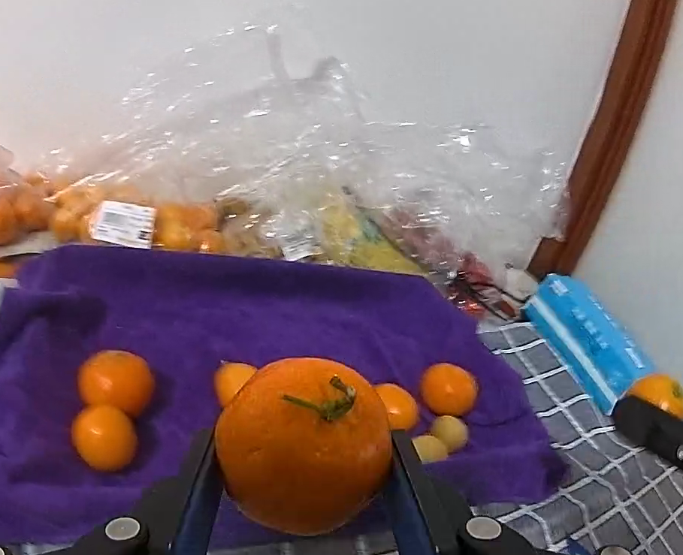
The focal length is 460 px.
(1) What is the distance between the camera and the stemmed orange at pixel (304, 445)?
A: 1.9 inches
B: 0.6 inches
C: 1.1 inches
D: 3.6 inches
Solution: D
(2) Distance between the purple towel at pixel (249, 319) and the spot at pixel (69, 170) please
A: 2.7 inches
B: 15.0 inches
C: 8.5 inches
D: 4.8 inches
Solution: C
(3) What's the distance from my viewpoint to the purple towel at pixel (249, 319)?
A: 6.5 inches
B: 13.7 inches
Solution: B
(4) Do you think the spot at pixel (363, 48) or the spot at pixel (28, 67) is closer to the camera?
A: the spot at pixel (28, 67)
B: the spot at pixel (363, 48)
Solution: A
